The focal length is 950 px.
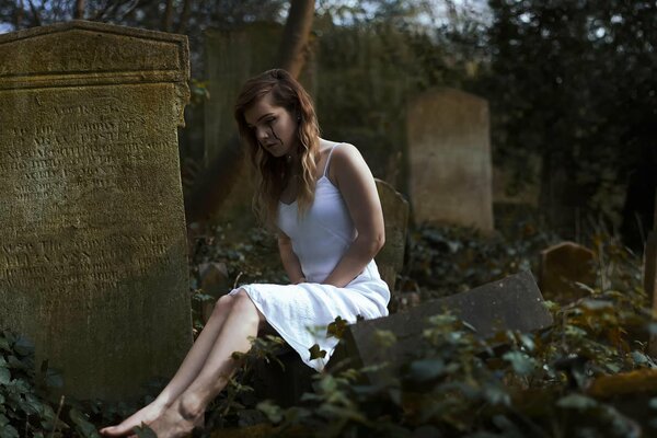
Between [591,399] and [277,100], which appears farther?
[277,100]

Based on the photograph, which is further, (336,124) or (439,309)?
(336,124)

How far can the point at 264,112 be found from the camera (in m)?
3.83

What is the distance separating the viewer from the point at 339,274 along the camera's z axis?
3.88m

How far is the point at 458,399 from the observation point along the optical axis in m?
2.52

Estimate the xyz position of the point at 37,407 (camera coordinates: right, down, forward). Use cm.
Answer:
(-110, 72, 359)

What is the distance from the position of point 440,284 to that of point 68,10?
3.60 m

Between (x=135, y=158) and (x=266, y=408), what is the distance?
1.76 metres

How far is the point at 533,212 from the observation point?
10.4m

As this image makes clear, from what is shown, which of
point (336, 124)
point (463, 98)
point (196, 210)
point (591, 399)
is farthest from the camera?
point (336, 124)

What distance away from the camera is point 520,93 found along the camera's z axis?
410 inches

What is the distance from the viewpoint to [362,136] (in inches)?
460

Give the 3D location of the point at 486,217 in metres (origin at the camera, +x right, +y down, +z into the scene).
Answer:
(1.57, -0.02, 9.45)

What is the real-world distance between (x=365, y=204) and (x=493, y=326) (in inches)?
37.4

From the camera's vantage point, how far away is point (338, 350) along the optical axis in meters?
3.09

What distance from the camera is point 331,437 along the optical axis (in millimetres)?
2447

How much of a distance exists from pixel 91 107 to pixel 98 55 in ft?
0.73

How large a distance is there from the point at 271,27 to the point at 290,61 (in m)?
2.05

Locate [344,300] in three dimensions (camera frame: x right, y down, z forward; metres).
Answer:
(0.06, 0.32, 3.73)

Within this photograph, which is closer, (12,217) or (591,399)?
(591,399)

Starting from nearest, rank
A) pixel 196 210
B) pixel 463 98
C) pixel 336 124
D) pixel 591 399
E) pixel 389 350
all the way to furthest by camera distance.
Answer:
pixel 591 399 < pixel 389 350 < pixel 196 210 < pixel 463 98 < pixel 336 124

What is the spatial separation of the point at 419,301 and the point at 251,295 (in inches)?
115

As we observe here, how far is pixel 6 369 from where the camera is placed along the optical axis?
3.67 meters
